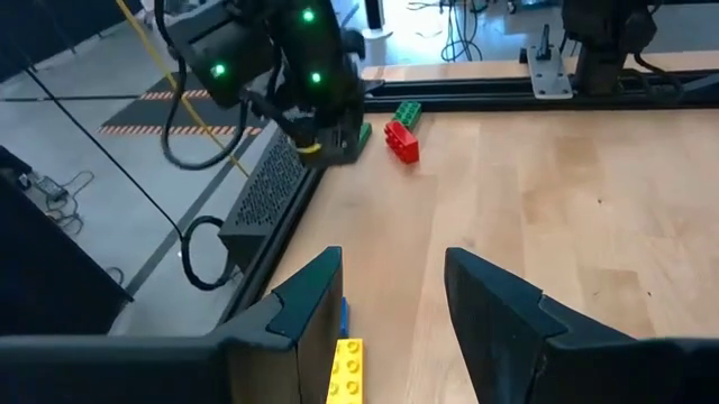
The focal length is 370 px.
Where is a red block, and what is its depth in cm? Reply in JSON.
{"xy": [400, 139], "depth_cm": 48.4}
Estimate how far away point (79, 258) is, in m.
1.272
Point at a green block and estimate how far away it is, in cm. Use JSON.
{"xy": [408, 112], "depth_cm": 55.0}
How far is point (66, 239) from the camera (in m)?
1.229
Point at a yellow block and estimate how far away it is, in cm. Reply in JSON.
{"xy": [348, 366], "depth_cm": 28.7}
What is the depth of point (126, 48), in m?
4.197
